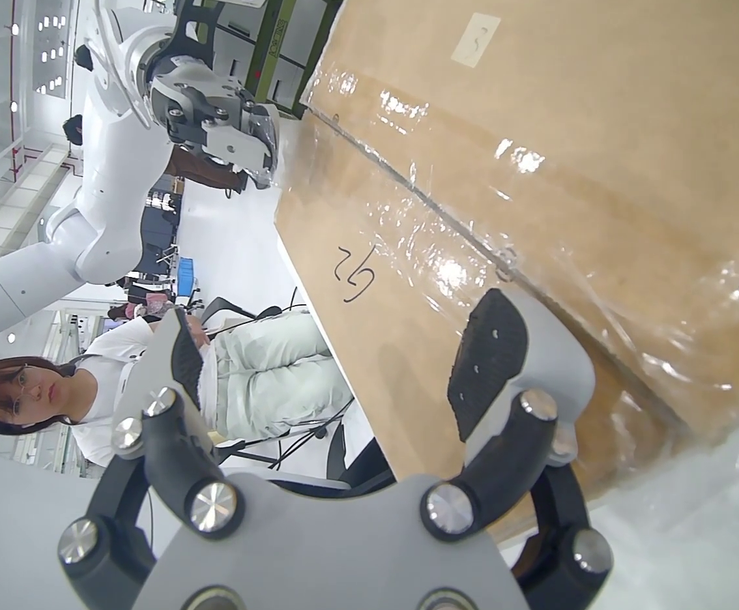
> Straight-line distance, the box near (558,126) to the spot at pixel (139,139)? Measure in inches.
It's about 15.6 inches.
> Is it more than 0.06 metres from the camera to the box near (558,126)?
Yes
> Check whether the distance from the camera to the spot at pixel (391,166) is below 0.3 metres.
Yes
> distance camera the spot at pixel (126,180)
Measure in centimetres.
Estimated at 33.5 centimetres.
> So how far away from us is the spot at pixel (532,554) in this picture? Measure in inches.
Depth: 2.6 inches.
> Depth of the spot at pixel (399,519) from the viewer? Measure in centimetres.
Somewhere near 5.9 centimetres.
